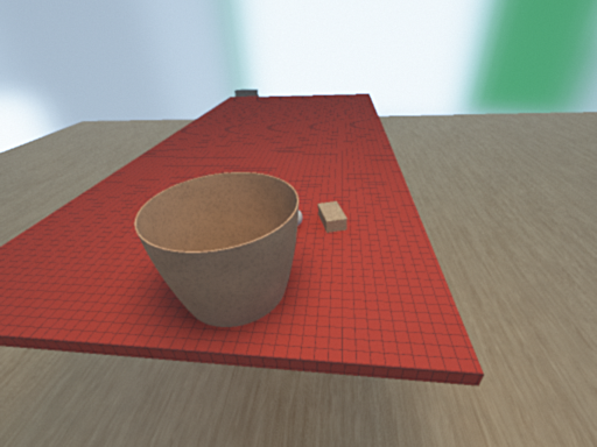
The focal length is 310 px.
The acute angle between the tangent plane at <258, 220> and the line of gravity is 11°.
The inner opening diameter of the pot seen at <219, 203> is 22.6 centimeters.
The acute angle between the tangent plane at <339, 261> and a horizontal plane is 0°.
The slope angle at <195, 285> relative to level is 81°.
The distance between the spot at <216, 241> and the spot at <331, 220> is 24.0 centimeters.
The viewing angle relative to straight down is 57°.
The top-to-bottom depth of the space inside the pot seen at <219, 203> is 16.0 centimeters.
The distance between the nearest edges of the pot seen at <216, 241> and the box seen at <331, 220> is 13.3 centimeters.
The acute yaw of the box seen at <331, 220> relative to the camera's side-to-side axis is 80°.
